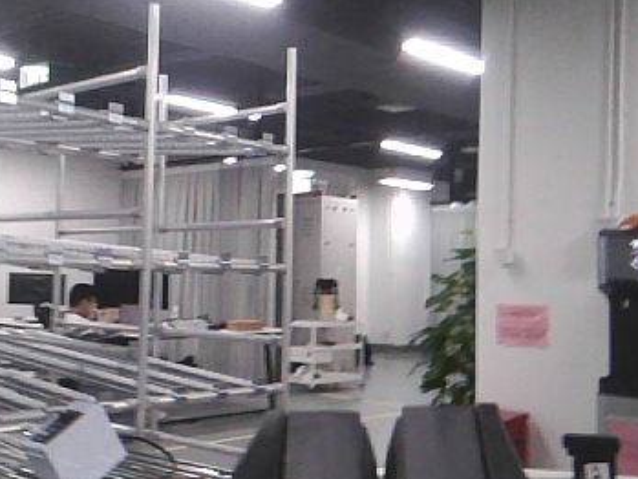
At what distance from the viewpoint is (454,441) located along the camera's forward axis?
0.103 meters

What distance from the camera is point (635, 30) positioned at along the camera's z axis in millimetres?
4022

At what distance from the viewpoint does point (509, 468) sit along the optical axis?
101 millimetres

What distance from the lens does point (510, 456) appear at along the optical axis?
103 millimetres

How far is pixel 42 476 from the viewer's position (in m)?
1.805

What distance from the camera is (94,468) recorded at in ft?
5.984

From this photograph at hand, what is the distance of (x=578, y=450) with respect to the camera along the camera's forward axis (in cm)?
154.6
